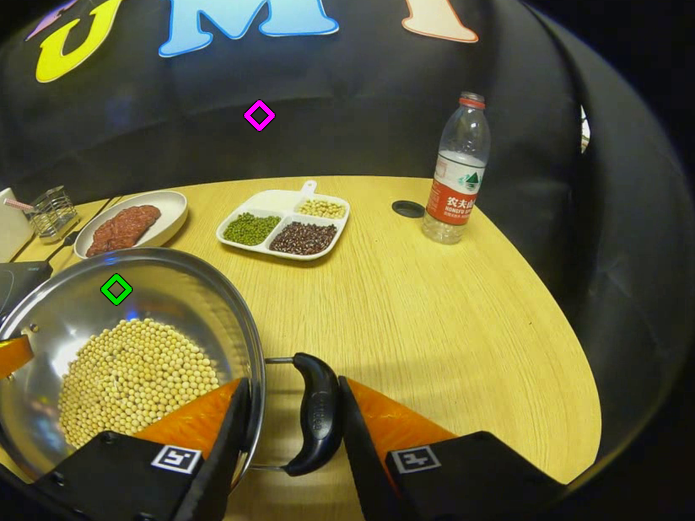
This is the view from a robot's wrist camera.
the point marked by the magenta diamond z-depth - 0.46 m
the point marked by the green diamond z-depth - 0.18 m
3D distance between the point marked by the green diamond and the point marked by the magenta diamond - 0.46 m
